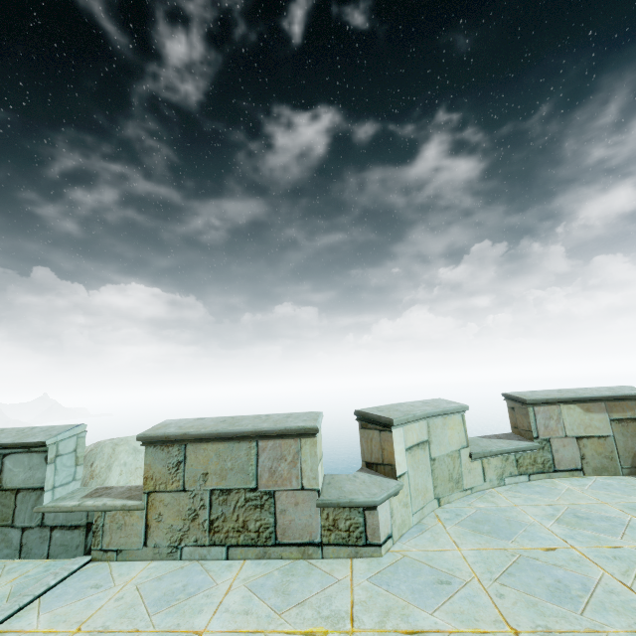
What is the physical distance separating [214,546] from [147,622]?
1023 mm

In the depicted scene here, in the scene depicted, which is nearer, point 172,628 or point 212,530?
point 172,628

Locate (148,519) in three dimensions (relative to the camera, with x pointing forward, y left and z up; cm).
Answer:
(392, 209, -248)

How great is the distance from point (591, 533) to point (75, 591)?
5.85 m

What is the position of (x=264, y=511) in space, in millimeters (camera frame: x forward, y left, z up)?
(3793, 634, -2305)

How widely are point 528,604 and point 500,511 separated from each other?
208 centimetres

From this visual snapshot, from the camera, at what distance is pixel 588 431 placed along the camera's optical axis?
19.6 feet

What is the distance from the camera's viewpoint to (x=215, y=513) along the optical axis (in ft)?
12.6

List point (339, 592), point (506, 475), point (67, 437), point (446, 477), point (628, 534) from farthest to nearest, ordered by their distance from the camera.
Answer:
point (506, 475) → point (446, 477) → point (67, 437) → point (628, 534) → point (339, 592)

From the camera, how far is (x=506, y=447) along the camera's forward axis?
5.74 m

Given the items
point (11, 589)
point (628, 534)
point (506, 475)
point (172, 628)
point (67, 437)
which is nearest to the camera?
point (172, 628)

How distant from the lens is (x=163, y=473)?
401cm

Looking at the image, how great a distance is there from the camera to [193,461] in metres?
4.00

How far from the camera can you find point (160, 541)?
3.86m

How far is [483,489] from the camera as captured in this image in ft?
17.9

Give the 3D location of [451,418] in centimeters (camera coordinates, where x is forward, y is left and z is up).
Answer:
(544, -229, -173)

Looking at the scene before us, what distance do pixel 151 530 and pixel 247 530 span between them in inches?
47.9

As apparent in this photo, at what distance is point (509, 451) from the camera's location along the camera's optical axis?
5.74 meters

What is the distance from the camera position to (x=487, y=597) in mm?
2834

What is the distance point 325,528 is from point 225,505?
124 cm

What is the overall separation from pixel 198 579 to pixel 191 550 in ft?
1.59

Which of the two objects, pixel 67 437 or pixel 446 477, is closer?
pixel 67 437

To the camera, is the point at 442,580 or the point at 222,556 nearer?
the point at 442,580
